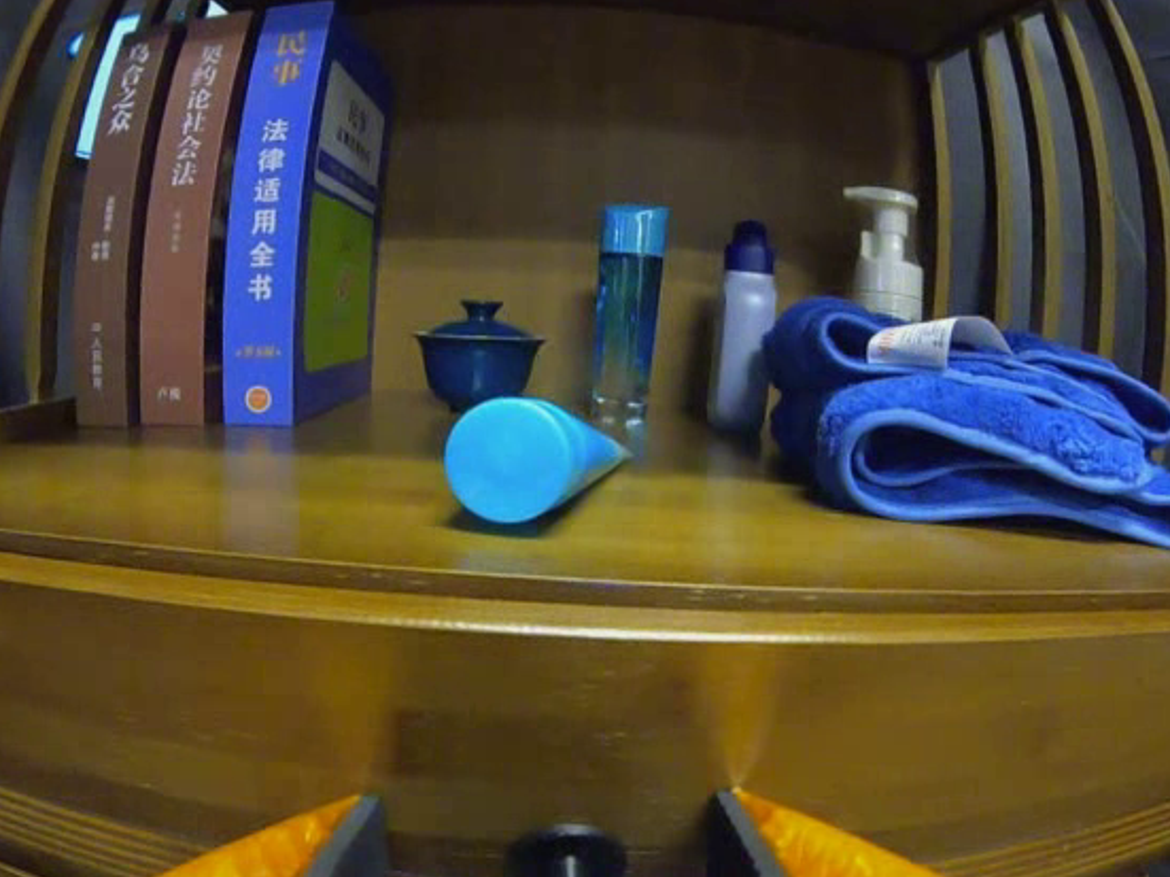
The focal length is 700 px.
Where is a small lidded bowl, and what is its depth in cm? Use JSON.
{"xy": [480, 353], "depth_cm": 35.8}
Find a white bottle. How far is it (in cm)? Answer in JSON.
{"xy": [744, 321], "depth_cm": 36.3}
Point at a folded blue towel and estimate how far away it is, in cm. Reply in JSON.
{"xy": [984, 421], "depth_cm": 19.0}
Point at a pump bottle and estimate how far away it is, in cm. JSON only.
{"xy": [886, 251], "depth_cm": 36.1}
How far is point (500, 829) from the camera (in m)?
0.14
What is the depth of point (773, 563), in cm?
15.6
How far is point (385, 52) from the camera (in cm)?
37.9
